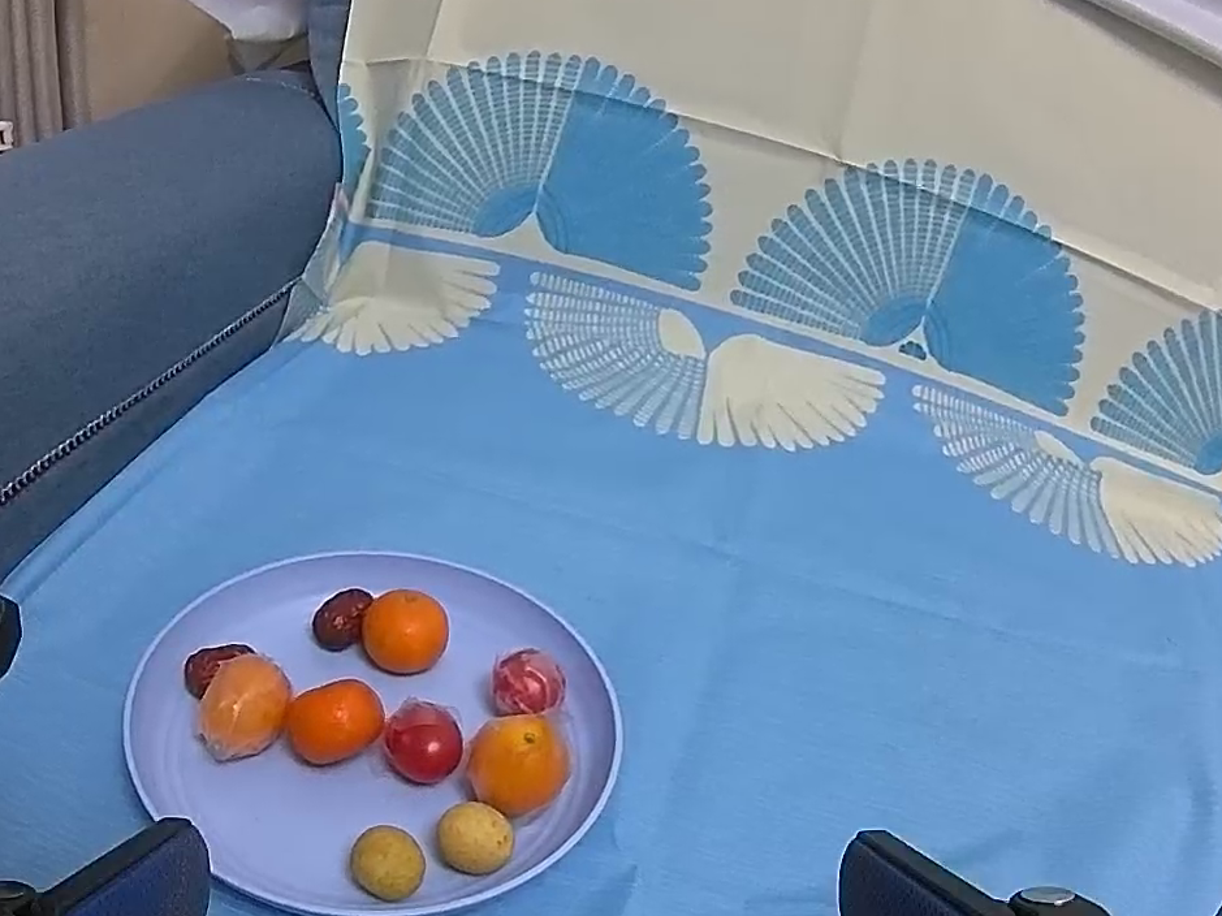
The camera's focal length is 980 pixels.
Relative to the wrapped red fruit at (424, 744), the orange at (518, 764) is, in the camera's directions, 3.6 cm to the right, 0.6 cm down and 1.0 cm back.
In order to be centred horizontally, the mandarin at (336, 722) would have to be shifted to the right.
